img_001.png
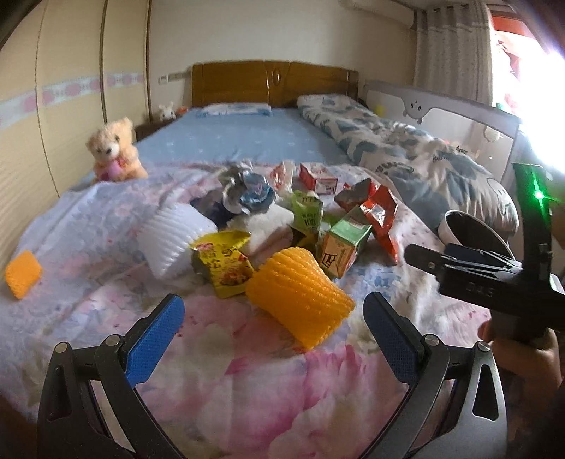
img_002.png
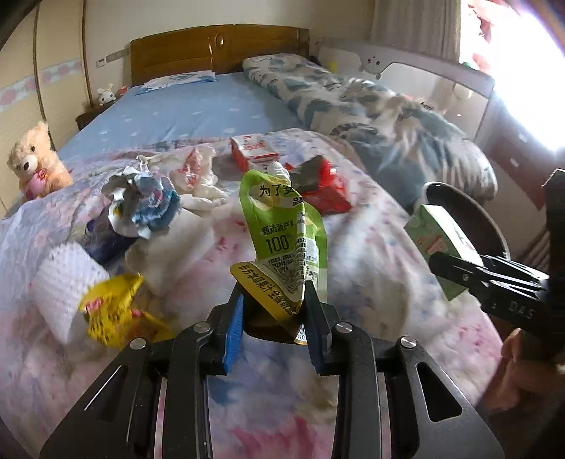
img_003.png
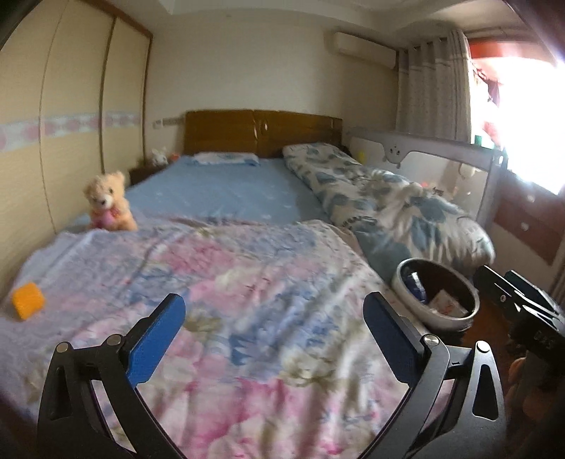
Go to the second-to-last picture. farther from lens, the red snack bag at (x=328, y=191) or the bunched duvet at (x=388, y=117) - The bunched duvet
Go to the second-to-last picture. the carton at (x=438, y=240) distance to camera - 142 millimetres
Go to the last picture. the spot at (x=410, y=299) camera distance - 295 millimetres
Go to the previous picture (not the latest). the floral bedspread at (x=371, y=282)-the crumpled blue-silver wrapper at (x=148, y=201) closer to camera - The crumpled blue-silver wrapper
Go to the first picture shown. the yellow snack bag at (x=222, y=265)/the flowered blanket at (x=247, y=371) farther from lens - The yellow snack bag
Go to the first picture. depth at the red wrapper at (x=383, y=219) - 235 millimetres
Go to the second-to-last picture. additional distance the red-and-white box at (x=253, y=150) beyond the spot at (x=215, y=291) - 111 millimetres
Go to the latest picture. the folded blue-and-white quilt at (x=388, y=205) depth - 666 millimetres
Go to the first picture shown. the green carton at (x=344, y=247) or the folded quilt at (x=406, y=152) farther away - The folded quilt
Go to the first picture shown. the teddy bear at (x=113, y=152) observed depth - 411 millimetres
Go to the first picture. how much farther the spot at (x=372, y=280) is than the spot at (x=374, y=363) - 76 millimetres
